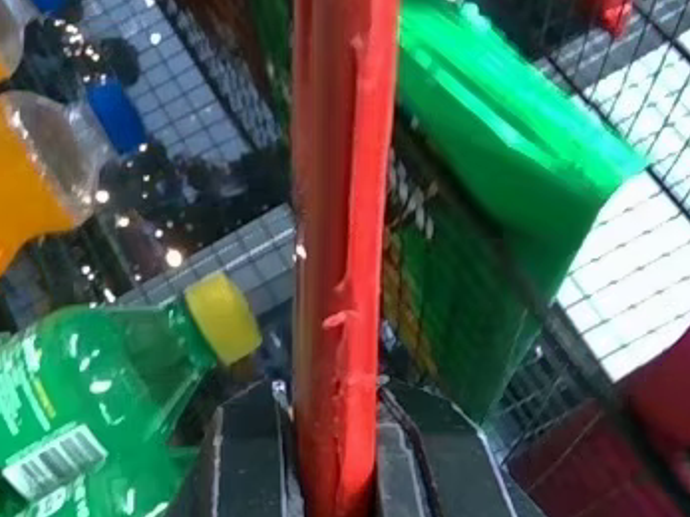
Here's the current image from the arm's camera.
Tell me the distance from the viewpoint to the red bottle opener at x=341, y=253.

63 mm

Give me the range from the camera to the spot at x=341, y=56.

60 mm

How far from the camera would you say the spot at x=345, y=148 is?

62 mm

What depth does the camera see the spot at x=315, y=251 at?

64 mm

What's the range from the camera to the spot at x=577, y=132?

127 mm

